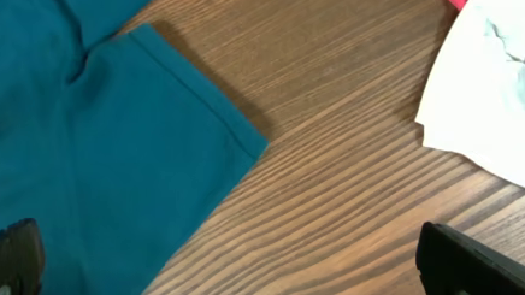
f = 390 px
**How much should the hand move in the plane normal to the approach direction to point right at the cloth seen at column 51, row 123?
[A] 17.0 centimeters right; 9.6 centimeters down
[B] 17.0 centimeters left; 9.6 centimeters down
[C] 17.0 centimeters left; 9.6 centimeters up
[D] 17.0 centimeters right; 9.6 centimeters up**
[B] 17.0 centimeters left; 9.6 centimeters down

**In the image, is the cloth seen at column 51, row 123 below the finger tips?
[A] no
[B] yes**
[A] no

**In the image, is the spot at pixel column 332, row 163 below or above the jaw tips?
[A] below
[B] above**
[B] above

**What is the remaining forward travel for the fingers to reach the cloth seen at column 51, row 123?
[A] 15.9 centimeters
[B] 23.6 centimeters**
[B] 23.6 centimeters

